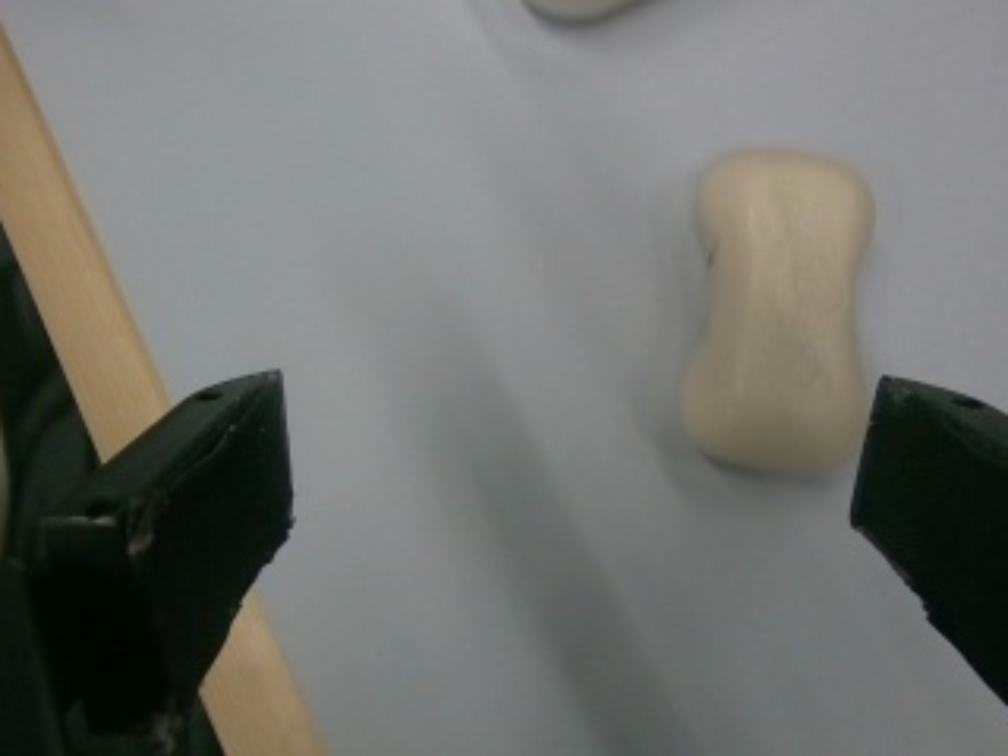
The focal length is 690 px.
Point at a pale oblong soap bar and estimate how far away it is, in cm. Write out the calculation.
Position in the image: (776, 385)
Edge pixels: (771, 467), (782, 152)
Apparent size = √((782 − 771)² + (467 − 152)²) = 315 px
Real size ≈ 8.8 cm
Distance from the camera = focal length × real size ÷ apparent size = 690 × 8.8 ÷ 315 = 19.3 cm
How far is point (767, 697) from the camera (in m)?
0.190
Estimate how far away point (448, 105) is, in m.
0.227
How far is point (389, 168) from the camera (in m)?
0.222
